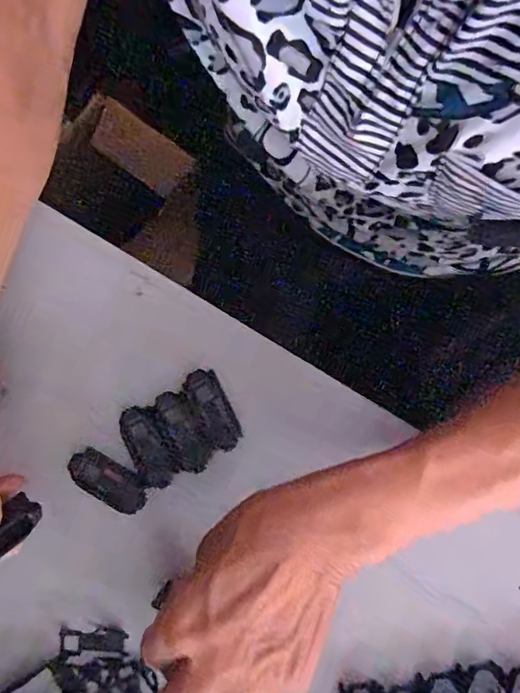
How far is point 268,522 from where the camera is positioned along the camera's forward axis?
23.1cm

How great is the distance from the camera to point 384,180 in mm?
264

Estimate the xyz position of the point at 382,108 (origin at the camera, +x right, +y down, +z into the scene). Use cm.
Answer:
(5.4, -10.5, 23.4)

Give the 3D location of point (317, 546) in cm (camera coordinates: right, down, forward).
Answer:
(2.6, 9.1, 22.4)

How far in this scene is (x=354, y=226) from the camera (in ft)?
1.27

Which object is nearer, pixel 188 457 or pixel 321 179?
pixel 188 457

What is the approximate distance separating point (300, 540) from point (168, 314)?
17.4cm

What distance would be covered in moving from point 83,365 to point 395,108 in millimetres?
227

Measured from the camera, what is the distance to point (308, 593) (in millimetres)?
222

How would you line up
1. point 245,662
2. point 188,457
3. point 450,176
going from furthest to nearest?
point 188,457
point 450,176
point 245,662

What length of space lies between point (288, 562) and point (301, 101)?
0.708 feet

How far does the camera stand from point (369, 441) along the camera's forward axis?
30.9cm

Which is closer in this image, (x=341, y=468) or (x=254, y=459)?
(x=341, y=468)

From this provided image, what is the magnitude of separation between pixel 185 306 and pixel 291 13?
17.2 cm

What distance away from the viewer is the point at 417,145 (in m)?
0.23

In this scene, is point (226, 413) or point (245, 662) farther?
point (226, 413)

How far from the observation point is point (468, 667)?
276 mm

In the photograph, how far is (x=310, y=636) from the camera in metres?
0.22

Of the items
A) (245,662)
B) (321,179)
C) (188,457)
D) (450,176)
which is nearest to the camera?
(245,662)

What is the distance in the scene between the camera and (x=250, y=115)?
0.32m

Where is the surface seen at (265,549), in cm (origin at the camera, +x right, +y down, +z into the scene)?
(0.2, 9.2, 22.4)

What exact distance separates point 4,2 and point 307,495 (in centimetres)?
31.7

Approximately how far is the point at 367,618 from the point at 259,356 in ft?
0.57
